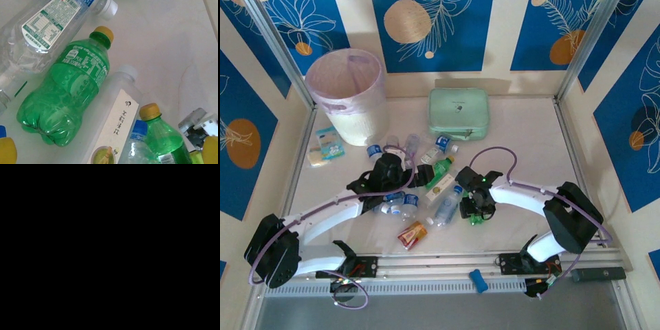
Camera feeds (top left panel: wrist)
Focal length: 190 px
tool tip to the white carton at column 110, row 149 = 4 inches.
